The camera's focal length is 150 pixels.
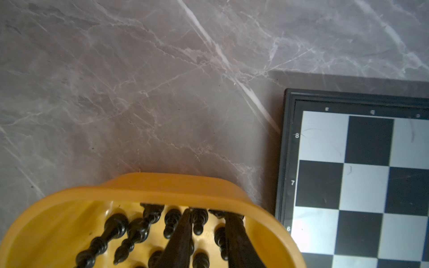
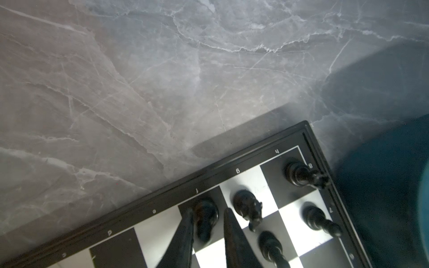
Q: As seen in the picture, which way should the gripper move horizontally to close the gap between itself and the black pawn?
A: right
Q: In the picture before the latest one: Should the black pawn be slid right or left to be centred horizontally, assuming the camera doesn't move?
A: right
